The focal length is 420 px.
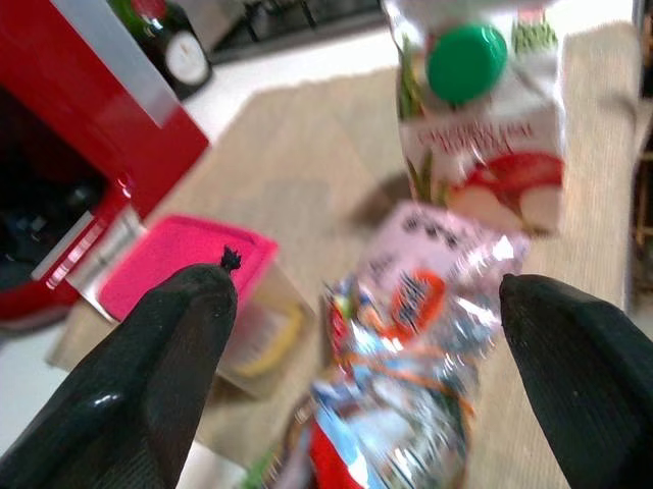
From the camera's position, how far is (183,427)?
2.79 inches

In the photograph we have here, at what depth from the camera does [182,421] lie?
0.07 metres

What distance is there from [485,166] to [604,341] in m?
0.13

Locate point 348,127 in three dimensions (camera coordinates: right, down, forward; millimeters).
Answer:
(16, -95, 337)

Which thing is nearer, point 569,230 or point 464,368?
point 464,368

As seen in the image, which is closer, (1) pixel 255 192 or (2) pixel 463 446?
(2) pixel 463 446

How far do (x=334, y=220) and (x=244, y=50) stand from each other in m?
0.38

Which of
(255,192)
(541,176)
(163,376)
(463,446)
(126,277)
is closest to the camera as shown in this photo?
(163,376)

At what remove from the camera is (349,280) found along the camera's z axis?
0.621 ft

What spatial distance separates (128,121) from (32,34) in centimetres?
8.1

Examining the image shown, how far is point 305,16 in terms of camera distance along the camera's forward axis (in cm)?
50.0

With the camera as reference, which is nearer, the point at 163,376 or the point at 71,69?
the point at 163,376

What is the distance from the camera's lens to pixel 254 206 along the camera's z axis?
0.33 metres

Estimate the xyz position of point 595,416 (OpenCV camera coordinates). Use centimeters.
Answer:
(4.2, 2.7, 6.6)

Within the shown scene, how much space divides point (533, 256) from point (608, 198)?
49 millimetres

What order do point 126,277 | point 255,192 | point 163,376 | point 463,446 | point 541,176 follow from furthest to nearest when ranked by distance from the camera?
point 255,192
point 126,277
point 541,176
point 463,446
point 163,376

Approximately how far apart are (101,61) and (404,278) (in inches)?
11.68

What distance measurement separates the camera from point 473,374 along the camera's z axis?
0.477 ft

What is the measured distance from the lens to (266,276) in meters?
0.20

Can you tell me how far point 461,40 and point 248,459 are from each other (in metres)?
0.21

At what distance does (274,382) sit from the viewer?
0.712 ft

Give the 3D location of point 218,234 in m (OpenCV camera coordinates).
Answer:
(-0.056, -0.005, 0.210)

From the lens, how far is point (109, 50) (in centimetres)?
32.2
